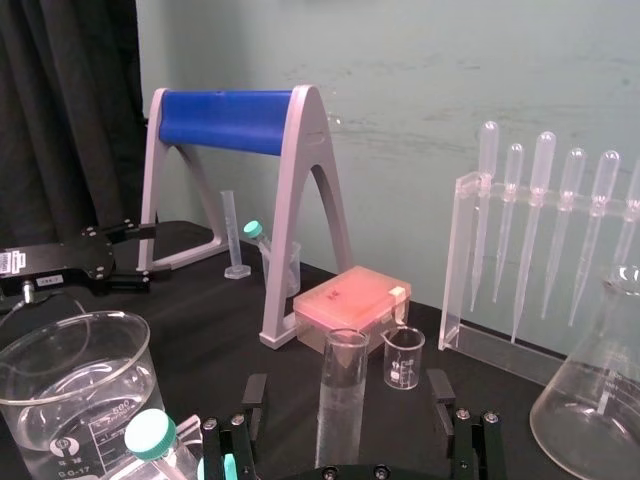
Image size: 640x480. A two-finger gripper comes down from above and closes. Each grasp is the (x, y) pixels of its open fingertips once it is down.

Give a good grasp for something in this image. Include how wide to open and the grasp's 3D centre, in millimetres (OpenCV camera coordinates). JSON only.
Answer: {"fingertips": [[369, 358], [433, 366]], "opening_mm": 62, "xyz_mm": [76, 114, 386]}

